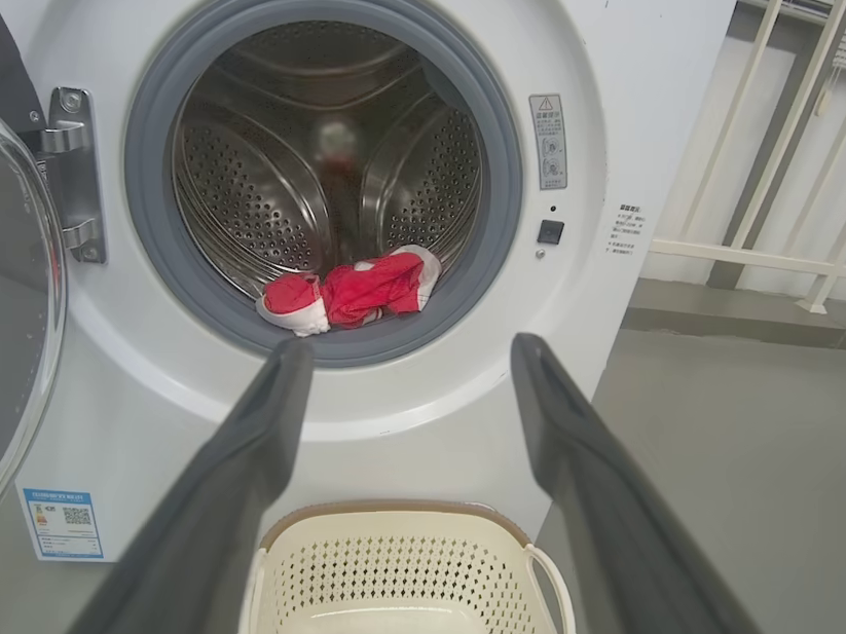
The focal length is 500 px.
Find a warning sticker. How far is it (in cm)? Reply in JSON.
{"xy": [544, 103], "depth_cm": 41.1}
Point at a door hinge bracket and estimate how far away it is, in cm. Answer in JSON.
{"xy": [64, 159], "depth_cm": 37.4}
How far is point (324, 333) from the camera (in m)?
0.52
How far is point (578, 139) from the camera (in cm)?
42.7
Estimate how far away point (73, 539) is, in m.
0.54
